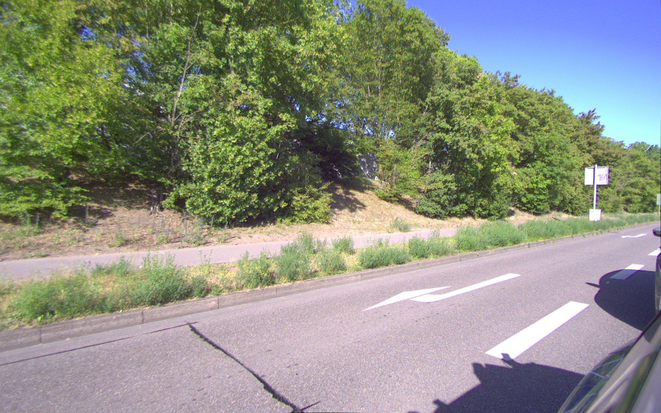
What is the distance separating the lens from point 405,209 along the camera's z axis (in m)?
18.1

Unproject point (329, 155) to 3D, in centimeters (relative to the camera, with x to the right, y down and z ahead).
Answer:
(20, -228, 1726)

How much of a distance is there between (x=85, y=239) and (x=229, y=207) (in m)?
3.69

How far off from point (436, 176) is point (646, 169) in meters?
62.0

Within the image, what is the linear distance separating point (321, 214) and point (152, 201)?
5940 mm

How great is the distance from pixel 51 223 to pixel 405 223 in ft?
40.0

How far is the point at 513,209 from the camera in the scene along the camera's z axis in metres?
26.8

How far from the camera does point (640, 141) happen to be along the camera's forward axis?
68.3 metres

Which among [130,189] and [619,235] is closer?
[130,189]

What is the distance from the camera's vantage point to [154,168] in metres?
10.6

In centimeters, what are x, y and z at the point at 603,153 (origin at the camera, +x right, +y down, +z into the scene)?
(2990, -506, 3680)

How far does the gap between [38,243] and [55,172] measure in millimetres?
2670

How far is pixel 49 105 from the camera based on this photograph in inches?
306

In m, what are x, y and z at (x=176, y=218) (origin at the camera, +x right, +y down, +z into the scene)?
(-4.51, 0.45, 10.28)

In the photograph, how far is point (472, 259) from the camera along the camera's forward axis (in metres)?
9.67

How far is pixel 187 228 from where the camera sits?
390 inches

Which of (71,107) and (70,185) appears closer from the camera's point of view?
(71,107)

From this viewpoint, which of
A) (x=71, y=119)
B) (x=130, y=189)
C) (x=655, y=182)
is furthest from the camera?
(x=655, y=182)

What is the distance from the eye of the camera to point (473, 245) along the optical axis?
33.7 feet

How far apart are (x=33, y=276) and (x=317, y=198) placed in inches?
362

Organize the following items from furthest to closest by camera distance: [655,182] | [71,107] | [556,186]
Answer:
[655,182] → [556,186] → [71,107]

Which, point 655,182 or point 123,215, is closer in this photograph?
point 123,215

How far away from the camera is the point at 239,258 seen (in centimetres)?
763
